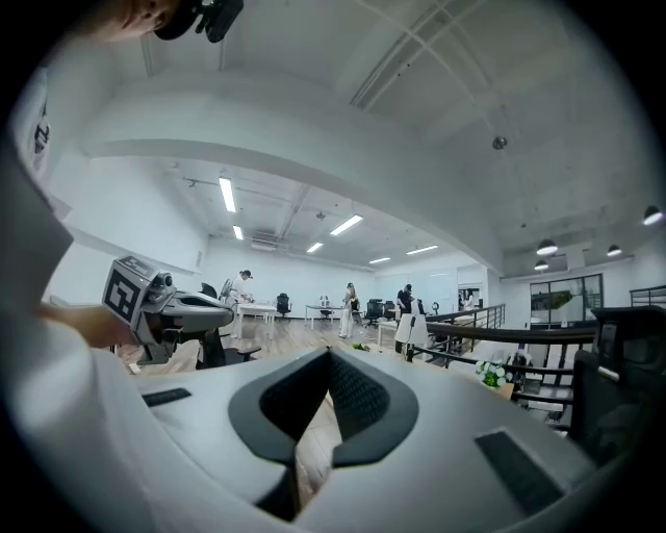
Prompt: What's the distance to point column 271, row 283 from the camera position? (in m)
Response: 5.82

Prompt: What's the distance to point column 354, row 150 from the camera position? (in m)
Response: 1.30

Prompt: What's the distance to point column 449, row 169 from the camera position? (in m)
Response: 2.20

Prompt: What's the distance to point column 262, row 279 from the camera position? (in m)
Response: 5.74

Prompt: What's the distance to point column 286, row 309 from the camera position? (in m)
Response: 5.80

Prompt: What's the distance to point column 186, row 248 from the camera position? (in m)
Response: 3.68

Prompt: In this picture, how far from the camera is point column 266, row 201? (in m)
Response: 3.61

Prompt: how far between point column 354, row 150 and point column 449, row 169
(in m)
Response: 2.20

